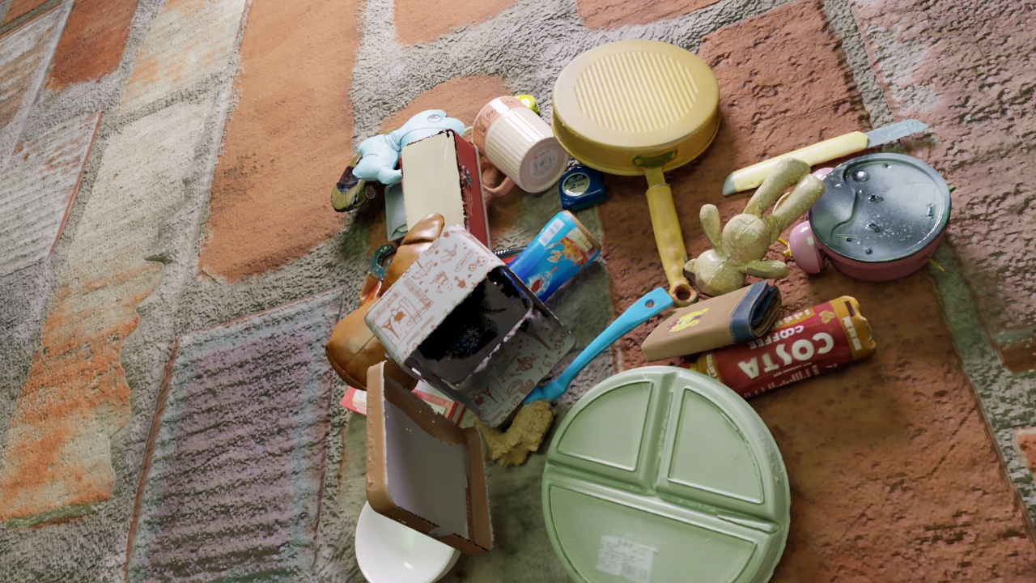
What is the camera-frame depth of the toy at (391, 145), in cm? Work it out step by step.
Edges: (354, 175), (461, 122)
True span across the view ≈ 16.2 cm
Apparent span = √((461 - 354)² + (175 - 122)²) = 119 px
Focal length ≈ 740 px
Distance = focal length × true span / apparent span = 740 × 16.2 / 119 = 100.7 cm
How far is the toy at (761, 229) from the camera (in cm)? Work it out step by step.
Edges: (684, 268), (824, 187)
True span across the view ≈ 15.6 cm
Apparent span = √((824 - 684)² + (268 - 187)²) = 162 px
Distance = focal length × true span / apparent span = 740 × 15.6 / 162 = 71.3 cm
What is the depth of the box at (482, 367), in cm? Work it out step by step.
Edges: (490, 250), (382, 515)
True span across the view ≈ 26.5 cm
Apparent span = √((490 - 382)² + (515 - 250)²) = 286 px
Distance = focal length × true span / apparent span = 740 × 26.5 / 286 = 68.6 cm
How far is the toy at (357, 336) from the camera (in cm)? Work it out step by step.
Edges: (438, 213), (406, 388)
True span across the view ≈ 19.2 cm
Apparent span = √((438 - 406)² + (388 - 213)²) = 178 px
Distance = focal length × true span / apparent span = 740 × 19.2 / 178 = 79.8 cm
